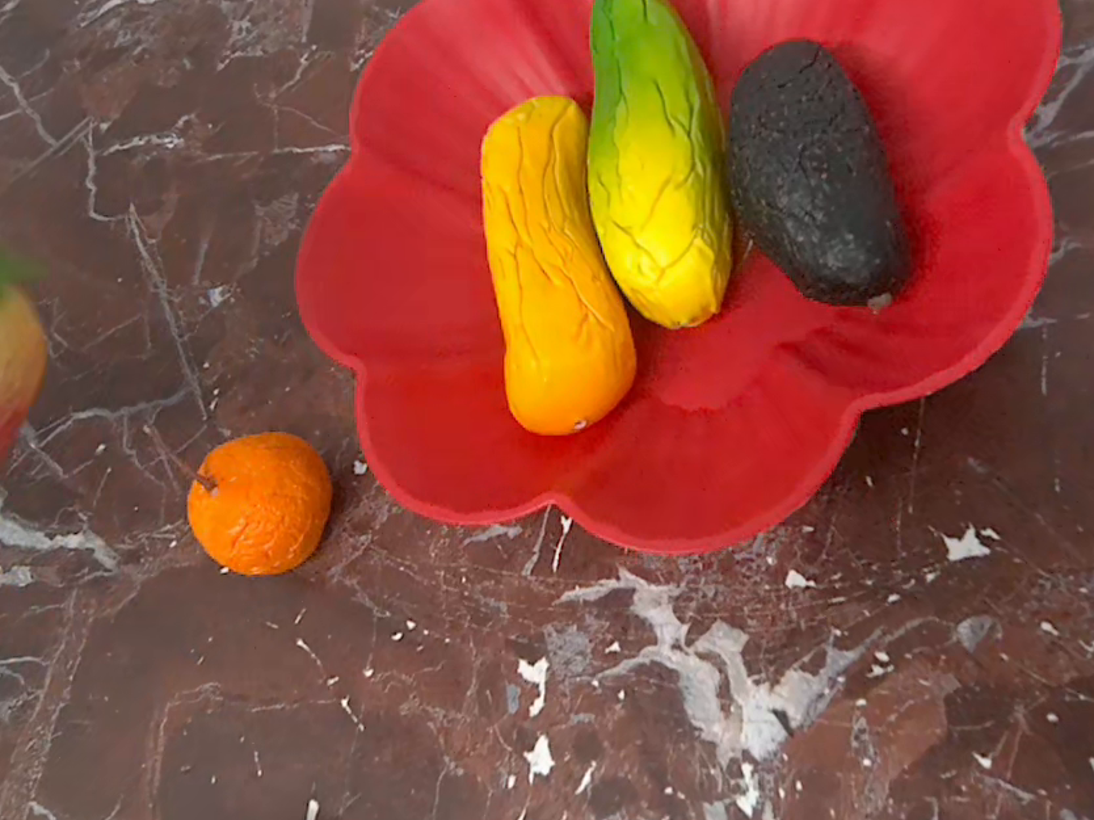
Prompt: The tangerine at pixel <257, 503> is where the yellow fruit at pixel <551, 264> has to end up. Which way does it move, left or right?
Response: left

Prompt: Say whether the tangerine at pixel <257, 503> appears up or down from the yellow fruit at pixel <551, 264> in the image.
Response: down

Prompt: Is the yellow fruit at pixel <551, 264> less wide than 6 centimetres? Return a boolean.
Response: True

